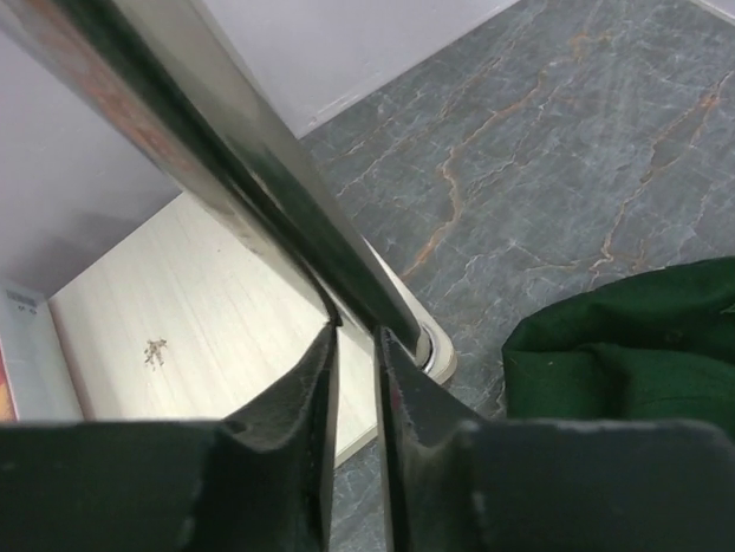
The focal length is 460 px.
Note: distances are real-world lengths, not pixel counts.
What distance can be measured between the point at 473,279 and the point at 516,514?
0.854ft

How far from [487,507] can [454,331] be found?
0.808 ft

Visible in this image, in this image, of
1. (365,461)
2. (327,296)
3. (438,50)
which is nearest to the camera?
(327,296)

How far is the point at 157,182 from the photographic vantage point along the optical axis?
1.132 feet

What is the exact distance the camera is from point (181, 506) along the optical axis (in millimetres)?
30

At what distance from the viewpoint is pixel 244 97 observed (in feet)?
0.24

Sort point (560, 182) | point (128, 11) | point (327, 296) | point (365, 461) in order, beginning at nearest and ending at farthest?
1. point (128, 11)
2. point (327, 296)
3. point (365, 461)
4. point (560, 182)

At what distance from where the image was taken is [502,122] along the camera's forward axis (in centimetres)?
32.7

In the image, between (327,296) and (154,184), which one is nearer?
(327,296)

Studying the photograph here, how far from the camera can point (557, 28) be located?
1.143ft

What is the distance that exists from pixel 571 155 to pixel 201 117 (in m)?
0.29

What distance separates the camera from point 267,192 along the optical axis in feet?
0.27

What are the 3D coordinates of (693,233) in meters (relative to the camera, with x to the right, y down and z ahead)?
(0.182, -0.024, 0.257)

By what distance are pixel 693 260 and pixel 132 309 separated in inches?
12.47

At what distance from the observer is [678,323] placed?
0.20 m

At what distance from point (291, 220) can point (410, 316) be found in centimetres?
9.5

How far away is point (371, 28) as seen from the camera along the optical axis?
1.141ft

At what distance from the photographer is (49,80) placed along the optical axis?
27.0cm

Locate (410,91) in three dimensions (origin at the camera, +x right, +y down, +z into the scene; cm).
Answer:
(3.4, -14.6, 36.6)

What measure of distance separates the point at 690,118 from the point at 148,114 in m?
0.33

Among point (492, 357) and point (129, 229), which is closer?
point (492, 357)

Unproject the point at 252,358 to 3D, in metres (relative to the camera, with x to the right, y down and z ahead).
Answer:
(-0.058, 0.042, 0.233)

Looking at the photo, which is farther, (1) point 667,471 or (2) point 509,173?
(2) point 509,173
